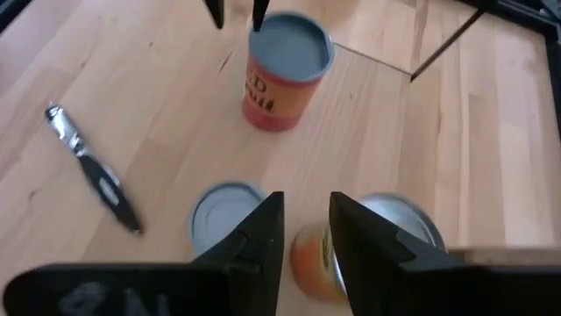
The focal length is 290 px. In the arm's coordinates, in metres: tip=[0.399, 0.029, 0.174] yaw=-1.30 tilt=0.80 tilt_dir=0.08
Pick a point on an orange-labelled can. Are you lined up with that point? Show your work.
Orange-labelled can: pixel (316, 258)
Spot straight below the gripper: (253, 254)
Offset right in the image ≈ 0.029 m
Offset up in the image ≈ -0.011 m
Image right, in the arm's axes = (cos(yaw), sin(yaw)) = (cos(-1.30), sin(-1.30)) = (0.267, -0.964)
Image up, in the arm's axes = (-sin(yaw), cos(yaw)) = (0.964, 0.267)
Move = offset right · image right + offset up · image up = 0.029 · (0.267, -0.964) + (-0.011) · (0.964, 0.267) = (-0.003, -0.031) m
New position = tip + move = (0.399, 0.029) + (-0.003, -0.031) = (0.396, -0.002) m
Length of the move = √((-0.003)² + (-0.031)²) = 0.031 m
Lined up (within 0.02 m)? 0.031 ≥ 0.02, so no
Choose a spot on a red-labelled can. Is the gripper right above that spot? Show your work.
Red-labelled can: pixel (283, 71)
Spot straight below the gripper: (253, 254)
Offset right in the image ≈ 0.003 m
Offset up in the image ≈ 0.112 m
Image right, in the arm's axes = (cos(yaw), sin(yaw)) = (cos(-1.30), sin(-1.30)) = (0.267, -0.964)
Image up, in the arm's axes = (-sin(yaw), cos(yaw)) = (0.964, 0.267)
Move = offset right · image right + offset up · image up = 0.003 · (0.267, -0.964) + 0.112 · (0.964, 0.267) = (0.109, 0.027) m
New position = tip + move = (0.399, 0.029) + (0.109, 0.027) = (0.508, 0.056) m
Length of the move = √(0.109² + 0.027²) = 0.112 m
Lined up (within 0.02 m)? 0.112 ≥ 0.02, so no
